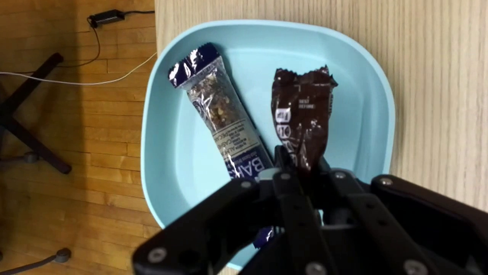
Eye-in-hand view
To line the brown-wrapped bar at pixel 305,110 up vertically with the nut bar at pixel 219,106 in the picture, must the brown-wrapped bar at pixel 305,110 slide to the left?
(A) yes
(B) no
A
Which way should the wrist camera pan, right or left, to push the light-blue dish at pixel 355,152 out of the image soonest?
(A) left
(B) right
A
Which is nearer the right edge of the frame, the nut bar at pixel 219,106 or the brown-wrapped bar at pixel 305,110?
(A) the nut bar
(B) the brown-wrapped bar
B
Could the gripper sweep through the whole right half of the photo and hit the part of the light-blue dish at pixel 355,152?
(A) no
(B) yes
B
